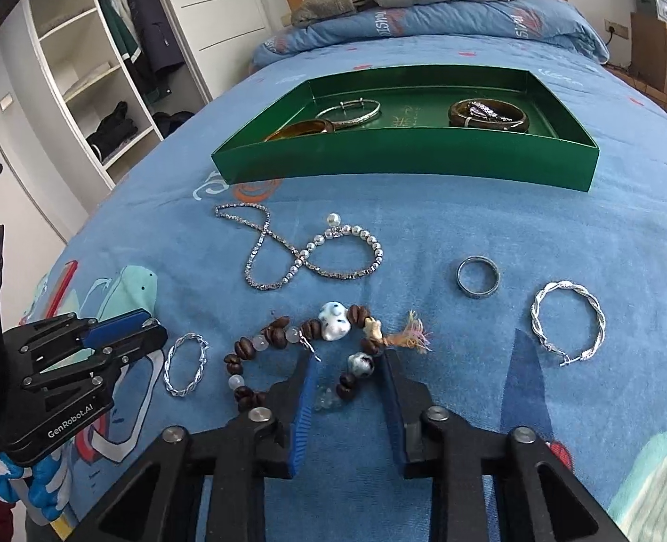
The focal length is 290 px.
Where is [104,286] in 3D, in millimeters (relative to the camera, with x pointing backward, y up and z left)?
(-236, -12, 242)

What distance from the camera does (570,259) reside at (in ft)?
0.36

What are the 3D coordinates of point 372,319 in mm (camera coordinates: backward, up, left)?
(-121, -21, -17)

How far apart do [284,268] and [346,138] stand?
0.313 ft

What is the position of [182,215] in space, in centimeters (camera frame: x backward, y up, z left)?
(-24.7, 5.3, 14.4)

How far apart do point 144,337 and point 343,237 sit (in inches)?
5.39

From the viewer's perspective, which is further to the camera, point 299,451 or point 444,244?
point 444,244

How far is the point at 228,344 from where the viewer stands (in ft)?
0.47

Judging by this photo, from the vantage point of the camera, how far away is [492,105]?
21.5 cm

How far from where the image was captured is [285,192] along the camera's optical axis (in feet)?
0.69

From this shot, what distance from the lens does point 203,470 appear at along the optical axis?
0.06 m

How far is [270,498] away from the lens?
3.48 inches

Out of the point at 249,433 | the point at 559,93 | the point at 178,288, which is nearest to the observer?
the point at 249,433

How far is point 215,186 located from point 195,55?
1380 mm

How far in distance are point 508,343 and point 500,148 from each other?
4.63 inches

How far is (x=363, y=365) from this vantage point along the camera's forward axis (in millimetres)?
108

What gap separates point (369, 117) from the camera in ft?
0.83

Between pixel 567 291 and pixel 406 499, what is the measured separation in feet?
0.37

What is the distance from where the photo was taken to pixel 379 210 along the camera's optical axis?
0.545 feet

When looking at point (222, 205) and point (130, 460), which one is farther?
point (222, 205)

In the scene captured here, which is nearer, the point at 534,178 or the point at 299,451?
the point at 299,451

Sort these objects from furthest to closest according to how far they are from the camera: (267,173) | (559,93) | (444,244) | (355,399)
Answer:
(559,93) > (267,173) > (444,244) > (355,399)

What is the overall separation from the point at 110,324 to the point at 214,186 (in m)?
0.16
